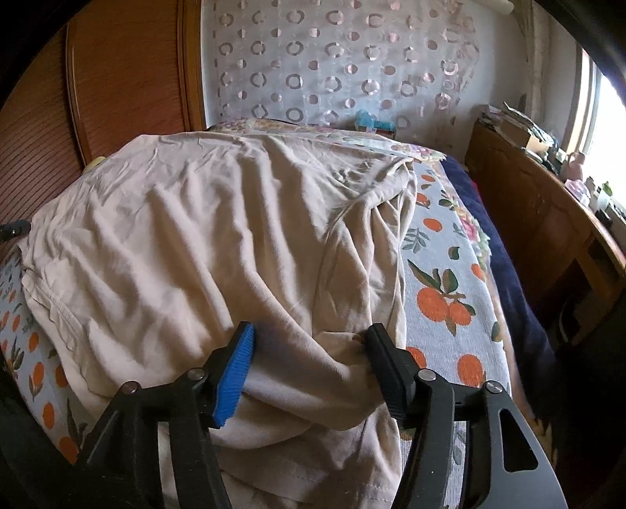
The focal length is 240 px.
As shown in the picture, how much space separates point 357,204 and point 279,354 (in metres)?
0.120

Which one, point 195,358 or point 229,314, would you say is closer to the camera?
point 195,358

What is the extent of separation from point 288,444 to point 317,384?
32 mm

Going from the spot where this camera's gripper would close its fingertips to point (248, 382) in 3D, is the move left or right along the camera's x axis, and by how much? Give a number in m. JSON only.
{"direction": "left", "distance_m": 0.030}

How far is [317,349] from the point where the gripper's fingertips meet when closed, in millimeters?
28

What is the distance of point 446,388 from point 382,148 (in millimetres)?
1237

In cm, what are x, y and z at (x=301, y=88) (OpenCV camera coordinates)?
(-8.9, -143.4, 157.5)

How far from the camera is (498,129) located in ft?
3.638

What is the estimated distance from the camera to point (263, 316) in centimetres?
11.7

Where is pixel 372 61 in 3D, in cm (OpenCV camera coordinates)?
(45.2, -155.1, 131.2)

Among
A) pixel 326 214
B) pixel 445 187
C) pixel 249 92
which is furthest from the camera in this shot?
pixel 249 92

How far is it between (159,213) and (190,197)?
34 millimetres

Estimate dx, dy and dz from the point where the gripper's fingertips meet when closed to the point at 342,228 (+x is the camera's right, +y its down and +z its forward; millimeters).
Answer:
(18, -61, 26)

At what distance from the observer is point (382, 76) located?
4.540ft

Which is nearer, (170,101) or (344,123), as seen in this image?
(170,101)

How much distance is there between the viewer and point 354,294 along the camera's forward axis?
0.409 feet

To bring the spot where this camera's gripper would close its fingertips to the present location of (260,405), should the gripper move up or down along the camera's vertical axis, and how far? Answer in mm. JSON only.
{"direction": "down", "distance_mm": 27}

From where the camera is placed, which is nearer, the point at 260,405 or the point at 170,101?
the point at 260,405

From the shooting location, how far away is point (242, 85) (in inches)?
63.13

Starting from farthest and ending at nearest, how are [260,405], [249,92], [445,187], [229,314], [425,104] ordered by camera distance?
[249,92] → [425,104] → [445,187] → [229,314] → [260,405]

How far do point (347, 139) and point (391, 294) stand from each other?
1207 millimetres

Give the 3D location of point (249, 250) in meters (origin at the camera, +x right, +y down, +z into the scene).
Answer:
(-0.041, -0.011, 0.155)

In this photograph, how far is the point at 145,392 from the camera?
61 mm

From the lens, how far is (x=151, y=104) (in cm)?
76.9

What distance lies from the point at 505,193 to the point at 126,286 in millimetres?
1675

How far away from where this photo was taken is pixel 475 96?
1.232 m

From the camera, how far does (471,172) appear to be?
1.512m
